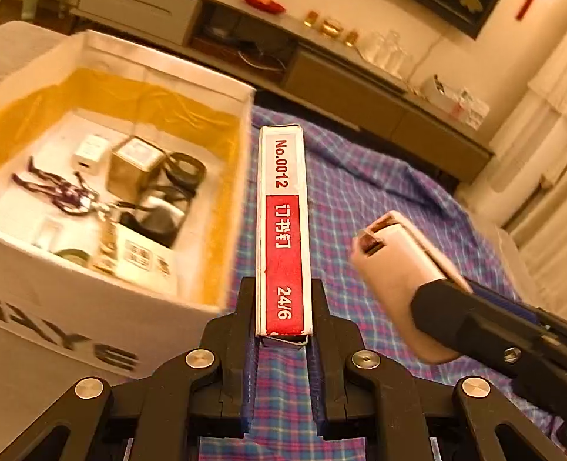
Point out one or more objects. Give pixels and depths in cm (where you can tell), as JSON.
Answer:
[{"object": "white charger", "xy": [91, 153], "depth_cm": 35.2}, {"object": "small gold box", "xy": [136, 164], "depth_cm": 33.1}, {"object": "white container", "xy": [47, 276], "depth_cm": 16.3}, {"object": "TV cabinet", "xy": [282, 53]}]

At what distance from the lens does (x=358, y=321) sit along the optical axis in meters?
0.39

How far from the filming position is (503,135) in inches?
68.00

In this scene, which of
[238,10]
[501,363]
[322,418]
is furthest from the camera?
[238,10]

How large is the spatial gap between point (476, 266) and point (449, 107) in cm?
149.2

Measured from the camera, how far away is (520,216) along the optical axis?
1.85 m

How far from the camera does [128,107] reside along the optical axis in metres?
0.41

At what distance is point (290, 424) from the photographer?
273 mm

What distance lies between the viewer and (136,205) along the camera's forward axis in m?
0.35

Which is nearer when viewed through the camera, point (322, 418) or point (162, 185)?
point (322, 418)

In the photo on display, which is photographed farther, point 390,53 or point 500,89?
point 500,89

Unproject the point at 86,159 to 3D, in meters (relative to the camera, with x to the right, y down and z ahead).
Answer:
(-0.213, -0.073, 0.345)

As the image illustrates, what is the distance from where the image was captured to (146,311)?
178 millimetres

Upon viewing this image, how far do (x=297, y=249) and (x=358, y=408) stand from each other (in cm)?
4.6

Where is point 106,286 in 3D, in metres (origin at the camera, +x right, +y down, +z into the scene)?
(-0.088, 0.029, 0.165)

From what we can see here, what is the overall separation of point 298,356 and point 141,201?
218 mm

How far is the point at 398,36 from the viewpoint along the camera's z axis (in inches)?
61.60

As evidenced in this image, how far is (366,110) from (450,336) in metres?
1.63
